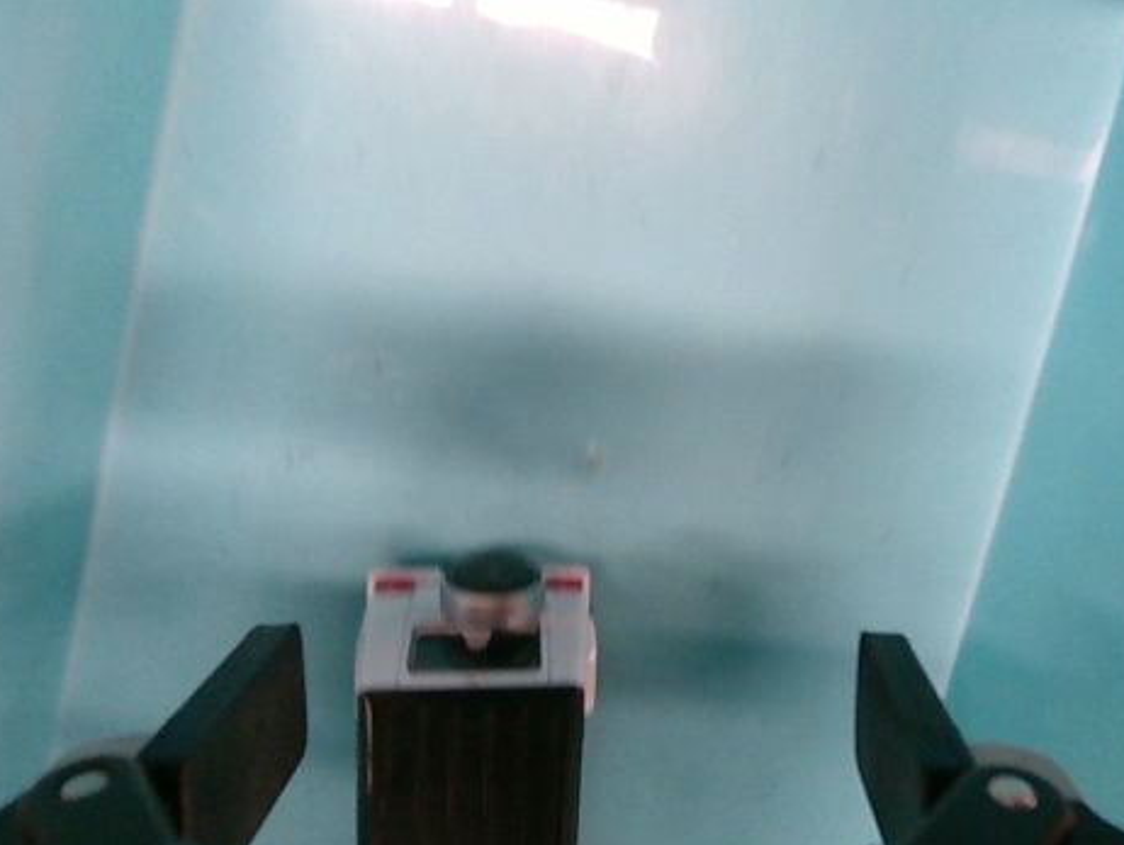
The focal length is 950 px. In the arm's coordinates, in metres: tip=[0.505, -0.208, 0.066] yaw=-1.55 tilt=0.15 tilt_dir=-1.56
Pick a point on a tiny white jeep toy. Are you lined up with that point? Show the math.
Tiny white jeep toy: pixel (478, 731)
Where the gripper would land: (561, 527)
Offset right in the picture ≈ -0.020 m
Offset up in the picture ≈ -0.022 m
Picture right, in the arm's axes = (cos(yaw), sin(yaw)) = (cos(-1.55), sin(-1.55)) = (0.021, -1.000)
Picture up, in the arm's axes = (-sin(yaw), cos(yaw)) = (1.000, 0.021)
Move = offset right · picture right + offset up · picture up = -0.020 · (0.021, -1.000) + (-0.022) · (1.000, 0.021) = (-0.022, 0.020) m
New position = tip + move = (0.505, -0.208) + (-0.022, 0.020) = (0.483, -0.188) m
Length of the move = √((-0.022)² + 0.020²) = 0.030 m
Lined up (within 0.02 m)? 0.030 ≥ 0.02, so no
